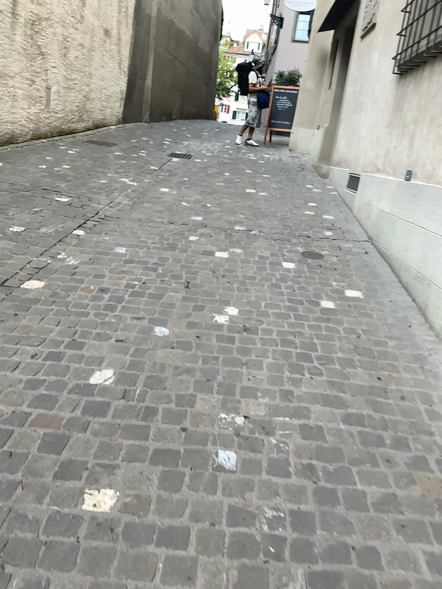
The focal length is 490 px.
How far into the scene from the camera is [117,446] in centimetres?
173

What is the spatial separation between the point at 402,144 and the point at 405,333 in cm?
168

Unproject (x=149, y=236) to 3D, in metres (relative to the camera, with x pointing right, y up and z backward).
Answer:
(-0.56, 0.40, -3.90)

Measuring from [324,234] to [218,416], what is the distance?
9.22 feet

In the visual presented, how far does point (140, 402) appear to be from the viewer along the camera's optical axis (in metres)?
1.97

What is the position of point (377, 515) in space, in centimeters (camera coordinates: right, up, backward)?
(49, -71, -154)

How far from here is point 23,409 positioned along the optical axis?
1869 millimetres

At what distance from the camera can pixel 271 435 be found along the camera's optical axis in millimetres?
1860

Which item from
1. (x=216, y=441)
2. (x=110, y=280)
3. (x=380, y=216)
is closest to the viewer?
(x=216, y=441)

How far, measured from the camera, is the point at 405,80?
3850 millimetres

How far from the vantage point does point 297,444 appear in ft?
5.99

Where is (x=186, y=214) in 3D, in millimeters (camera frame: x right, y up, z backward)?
(-313, 688, -4570)

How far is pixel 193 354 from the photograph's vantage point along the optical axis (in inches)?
93.0

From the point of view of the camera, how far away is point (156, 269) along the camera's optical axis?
3.30 metres

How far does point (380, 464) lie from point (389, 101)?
339 cm

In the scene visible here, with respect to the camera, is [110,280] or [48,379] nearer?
[48,379]

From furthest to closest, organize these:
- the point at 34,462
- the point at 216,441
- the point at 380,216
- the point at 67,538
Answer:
the point at 380,216 > the point at 216,441 > the point at 34,462 > the point at 67,538

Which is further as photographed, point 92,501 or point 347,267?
point 347,267

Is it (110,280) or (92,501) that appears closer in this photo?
(92,501)

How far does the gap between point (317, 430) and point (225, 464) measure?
16.8 inches

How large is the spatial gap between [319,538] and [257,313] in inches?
59.2

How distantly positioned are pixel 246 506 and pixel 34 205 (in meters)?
3.56

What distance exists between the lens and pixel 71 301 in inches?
109
